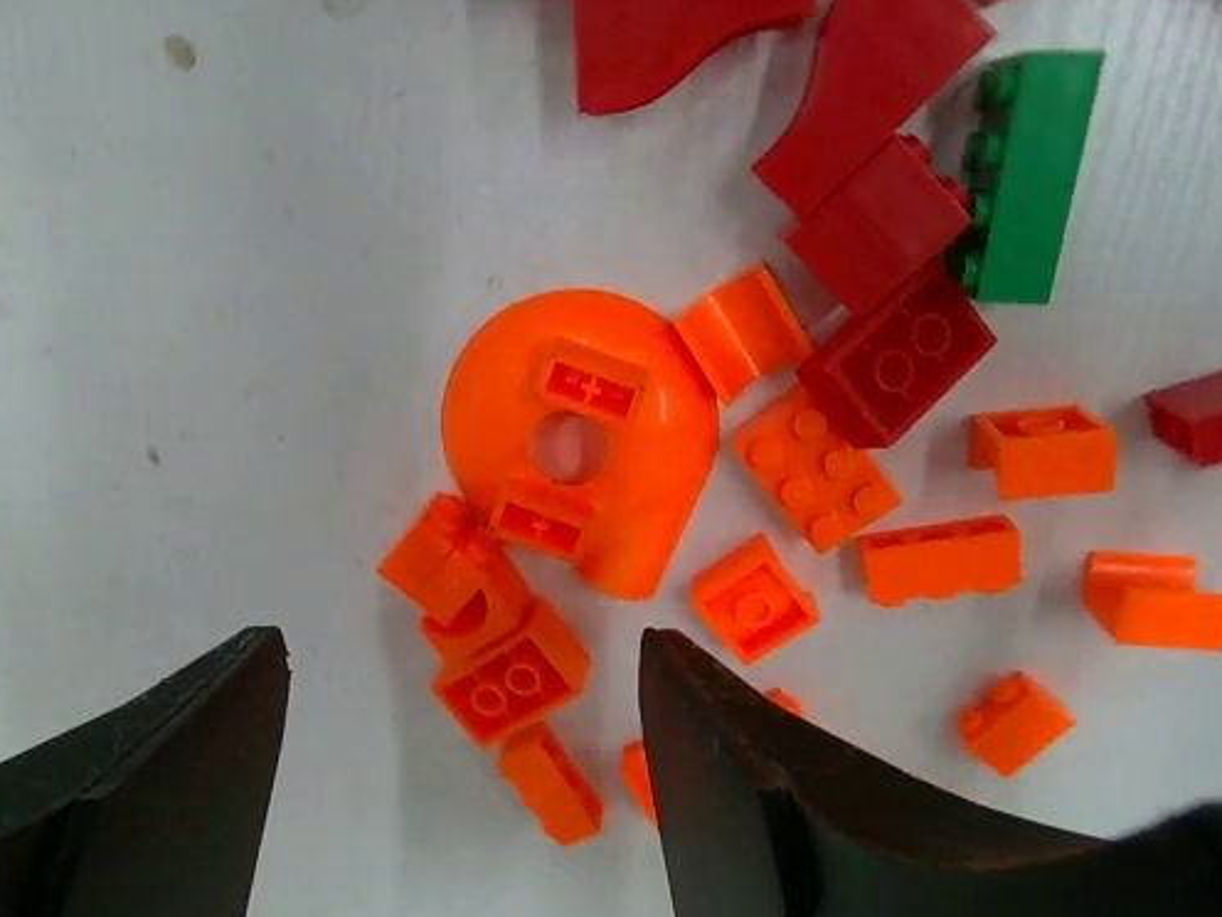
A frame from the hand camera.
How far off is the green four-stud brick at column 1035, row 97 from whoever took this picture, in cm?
12.2 cm
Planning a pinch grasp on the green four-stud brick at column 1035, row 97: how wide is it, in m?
0.014 m
